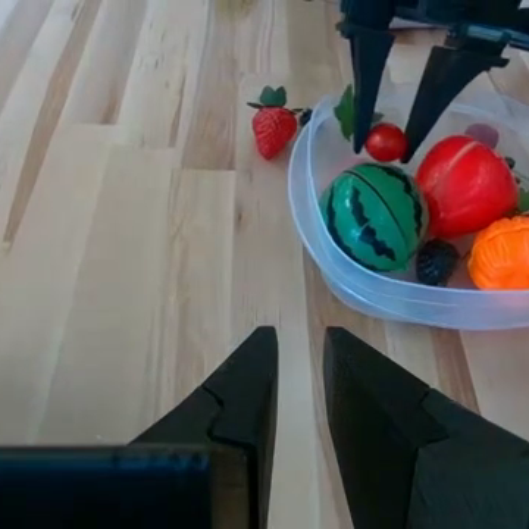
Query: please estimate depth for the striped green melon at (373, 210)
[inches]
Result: 9.4 in
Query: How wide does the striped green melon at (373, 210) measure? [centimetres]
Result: 5.6 cm
